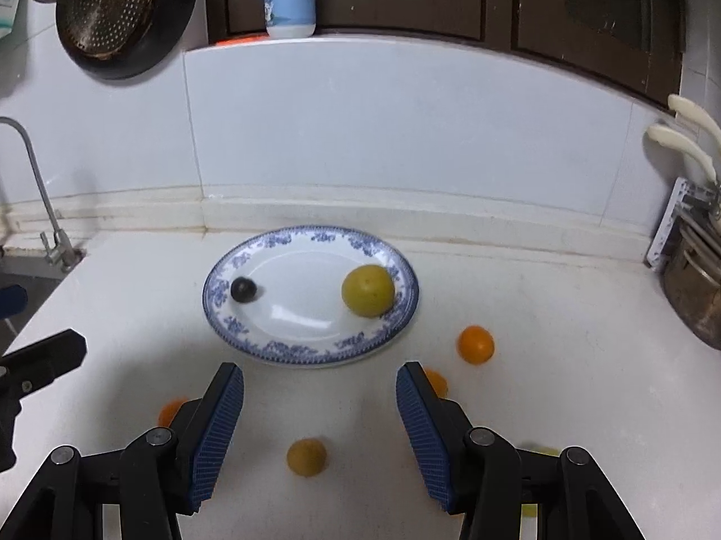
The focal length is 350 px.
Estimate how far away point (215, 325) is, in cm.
30.4
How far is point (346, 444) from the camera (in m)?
0.23
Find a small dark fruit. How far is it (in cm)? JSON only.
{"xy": [244, 291], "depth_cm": 33.4}
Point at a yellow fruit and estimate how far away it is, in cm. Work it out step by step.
Location: (369, 291)
Opposite edges: (341, 291), (394, 291)
Size in pixels = 394 − 341 = 53 px
Actual size ≈ 4.8 cm
Depth = focal length × actual size / size in pixels = 350 × 4.8 / 53 = 31.7 cm
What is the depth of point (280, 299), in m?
0.35
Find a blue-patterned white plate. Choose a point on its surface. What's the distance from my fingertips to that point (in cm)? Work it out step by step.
Where the fingertips would meet: pixel (322, 371), depth ≈ 12.9 cm
Blue-patterned white plate: pixel (297, 322), depth ≈ 32.2 cm
Ahead = object depth − fingertip depth = 32.2 − 12.9 = 19.3 cm
Right of the fingertips ≈ -2.2 cm
Down from the fingertips ≈ 0.6 cm
Total distance = √(ahead² + right² + down²) = √(19.3² + (-2.2)² + 0.6²) = 19.4 cm
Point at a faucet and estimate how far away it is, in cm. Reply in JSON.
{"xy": [62, 253], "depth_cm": 41.6}
